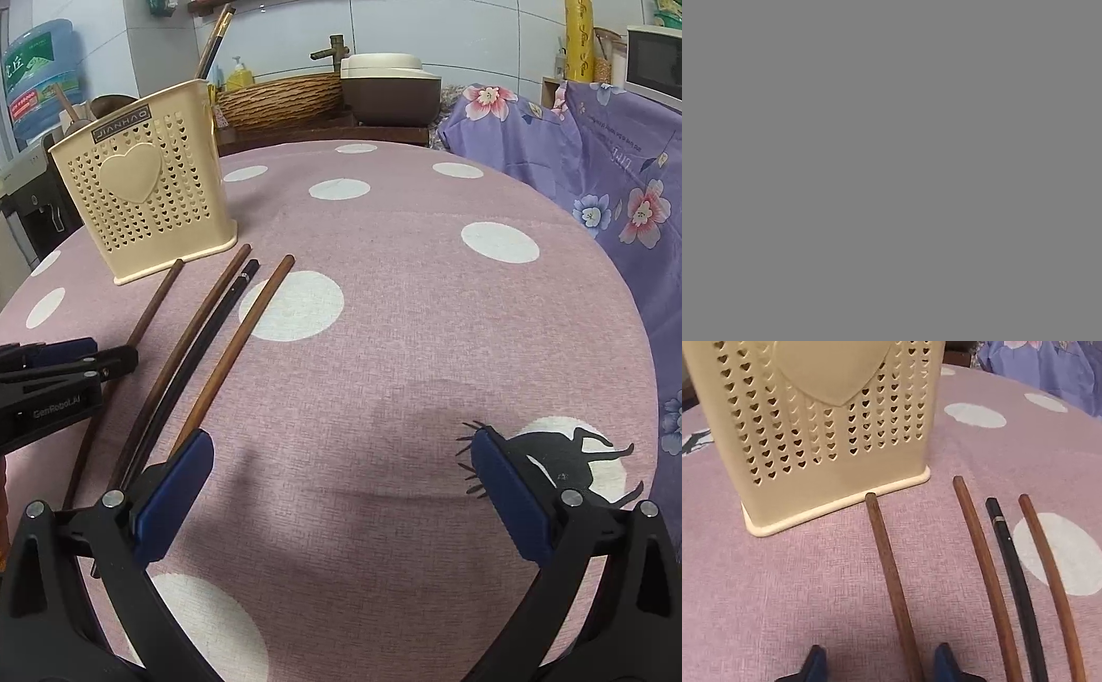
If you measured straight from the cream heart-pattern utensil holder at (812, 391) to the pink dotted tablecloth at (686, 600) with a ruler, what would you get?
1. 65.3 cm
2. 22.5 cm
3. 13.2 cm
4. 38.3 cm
3. 13.2 cm
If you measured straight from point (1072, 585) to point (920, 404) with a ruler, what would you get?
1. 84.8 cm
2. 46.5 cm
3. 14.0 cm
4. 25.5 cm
3. 14.0 cm
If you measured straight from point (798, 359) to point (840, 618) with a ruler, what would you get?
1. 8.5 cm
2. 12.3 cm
2. 12.3 cm
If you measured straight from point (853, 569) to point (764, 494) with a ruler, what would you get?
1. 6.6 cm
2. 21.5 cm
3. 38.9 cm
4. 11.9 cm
1. 6.6 cm
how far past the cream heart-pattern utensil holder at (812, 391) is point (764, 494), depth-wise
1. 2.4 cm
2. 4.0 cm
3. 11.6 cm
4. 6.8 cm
1. 2.4 cm
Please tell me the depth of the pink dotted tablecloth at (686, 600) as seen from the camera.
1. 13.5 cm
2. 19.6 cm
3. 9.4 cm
1. 13.5 cm
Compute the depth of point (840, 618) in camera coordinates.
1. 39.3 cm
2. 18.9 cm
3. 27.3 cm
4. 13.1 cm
4. 13.1 cm
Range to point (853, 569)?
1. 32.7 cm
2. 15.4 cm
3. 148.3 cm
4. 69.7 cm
2. 15.4 cm
